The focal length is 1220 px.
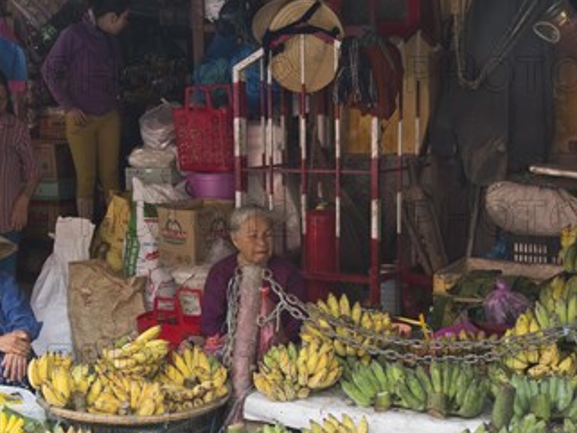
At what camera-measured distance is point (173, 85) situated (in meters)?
8.55

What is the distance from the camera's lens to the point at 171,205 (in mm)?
7252

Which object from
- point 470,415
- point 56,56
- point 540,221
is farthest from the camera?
point 56,56

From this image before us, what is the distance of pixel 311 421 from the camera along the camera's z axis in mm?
4943

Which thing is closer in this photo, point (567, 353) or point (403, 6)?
point (567, 353)

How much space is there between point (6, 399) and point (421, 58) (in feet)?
10.2

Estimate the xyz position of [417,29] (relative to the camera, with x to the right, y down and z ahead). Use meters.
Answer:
(0.74, -1.06, 7.07)

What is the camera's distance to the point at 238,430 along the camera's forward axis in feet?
15.2

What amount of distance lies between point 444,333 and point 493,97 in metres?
1.79

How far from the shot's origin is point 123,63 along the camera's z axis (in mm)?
8542

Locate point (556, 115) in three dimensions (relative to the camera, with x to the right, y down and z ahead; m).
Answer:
(1.52, -0.57, 7.07)

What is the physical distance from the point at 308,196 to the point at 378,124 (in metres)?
0.95

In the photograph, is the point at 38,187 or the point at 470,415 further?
the point at 38,187

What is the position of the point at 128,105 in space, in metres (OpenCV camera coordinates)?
(-1.13, -0.79, 8.61)

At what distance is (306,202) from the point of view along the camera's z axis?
23.9 feet

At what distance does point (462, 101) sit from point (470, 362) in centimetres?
230

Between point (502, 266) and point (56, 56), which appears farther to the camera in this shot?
point (56, 56)

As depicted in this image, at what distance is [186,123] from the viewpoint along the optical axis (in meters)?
7.42

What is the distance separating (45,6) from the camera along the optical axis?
8.58 metres

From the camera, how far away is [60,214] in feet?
27.4

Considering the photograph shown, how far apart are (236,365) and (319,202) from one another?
217 cm

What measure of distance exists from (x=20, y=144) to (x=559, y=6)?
120 inches

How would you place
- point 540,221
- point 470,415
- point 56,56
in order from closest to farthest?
point 470,415 < point 540,221 < point 56,56
